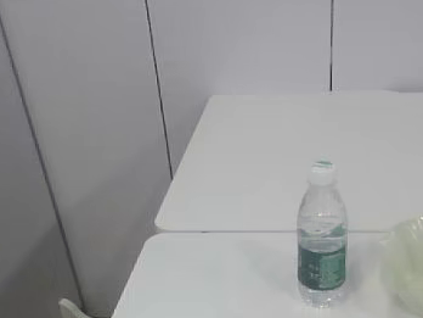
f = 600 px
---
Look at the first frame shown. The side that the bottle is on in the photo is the right.
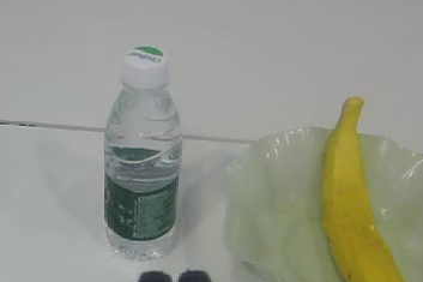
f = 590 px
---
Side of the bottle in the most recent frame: left.
